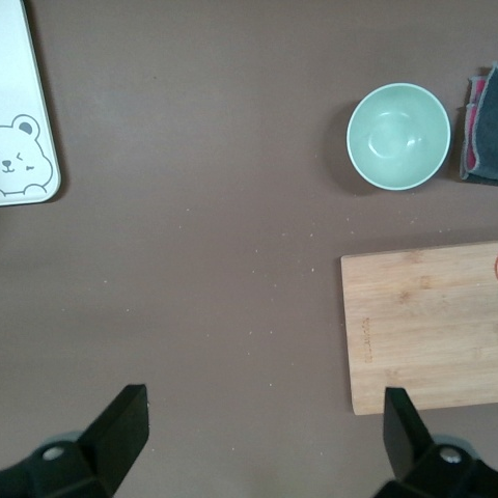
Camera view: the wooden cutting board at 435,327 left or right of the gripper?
Looks like right.

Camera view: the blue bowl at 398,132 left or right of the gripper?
Looks like right.

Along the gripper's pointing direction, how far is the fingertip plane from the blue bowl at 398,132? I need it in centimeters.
35.6 centimeters along the approach axis.

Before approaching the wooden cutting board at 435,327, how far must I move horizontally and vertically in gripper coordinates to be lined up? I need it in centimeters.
Move the gripper 20.6 centimeters right and 9.0 centimeters down.

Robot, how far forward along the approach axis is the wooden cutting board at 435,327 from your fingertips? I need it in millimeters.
378 millimeters more.

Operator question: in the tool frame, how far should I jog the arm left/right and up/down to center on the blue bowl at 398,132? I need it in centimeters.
To center the blue bowl at 398,132 on the tool axis, the gripper moves 14.2 centimeters right and 16.7 centimeters up.

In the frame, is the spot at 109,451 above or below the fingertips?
In the frame, the spot at 109,451 is below the fingertips.

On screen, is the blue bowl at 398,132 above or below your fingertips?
In the image, the blue bowl at 398,132 is above the fingertips.

